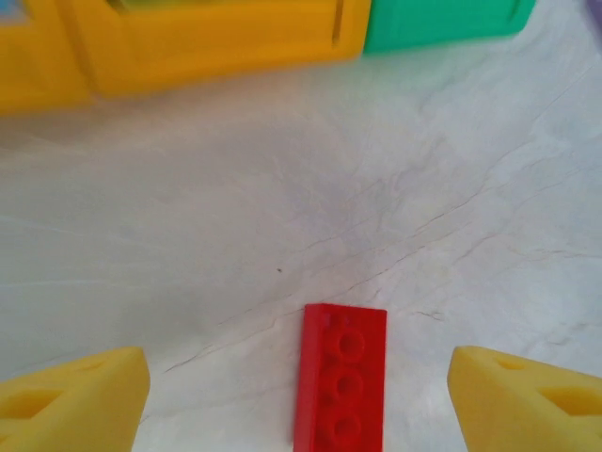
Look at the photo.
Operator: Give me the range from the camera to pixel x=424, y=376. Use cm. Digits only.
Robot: 18.5
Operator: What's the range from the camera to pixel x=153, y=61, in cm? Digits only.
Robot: 13.8
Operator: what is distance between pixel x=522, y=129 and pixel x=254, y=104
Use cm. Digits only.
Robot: 18.5
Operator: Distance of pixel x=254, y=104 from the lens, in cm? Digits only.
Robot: 18.5
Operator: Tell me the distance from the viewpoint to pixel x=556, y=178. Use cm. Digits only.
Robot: 24.8
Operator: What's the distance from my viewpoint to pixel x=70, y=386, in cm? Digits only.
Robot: 6.9
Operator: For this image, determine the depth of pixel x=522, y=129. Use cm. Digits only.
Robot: 24.8
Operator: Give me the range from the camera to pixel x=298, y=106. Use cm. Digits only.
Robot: 19.4
